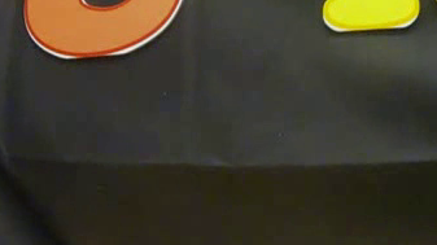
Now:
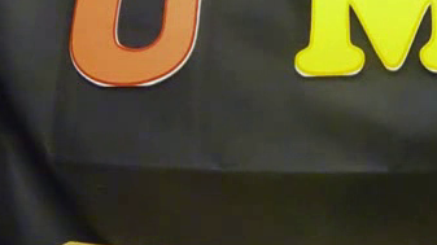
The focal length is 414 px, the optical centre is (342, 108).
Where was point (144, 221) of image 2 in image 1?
[128, 236]
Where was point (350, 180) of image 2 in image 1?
[408, 173]
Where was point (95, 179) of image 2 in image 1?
[61, 183]
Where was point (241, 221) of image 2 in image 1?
[257, 233]
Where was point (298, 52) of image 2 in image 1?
out of view
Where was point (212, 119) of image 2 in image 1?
[209, 95]
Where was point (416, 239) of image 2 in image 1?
out of view
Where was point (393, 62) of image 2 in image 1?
out of view
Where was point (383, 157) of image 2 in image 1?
out of view
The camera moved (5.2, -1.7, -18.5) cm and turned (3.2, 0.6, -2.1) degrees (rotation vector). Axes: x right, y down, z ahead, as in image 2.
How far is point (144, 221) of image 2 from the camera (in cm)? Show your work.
Same point in image 1: (128, 236)
Lens distortion: too large to triangulate
Depth by eye ≈ 63.5 cm
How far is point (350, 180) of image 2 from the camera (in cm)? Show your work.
Same point in image 1: (408, 173)
Lens distortion: too large to triangulate
Depth by eye ≈ 63.0 cm
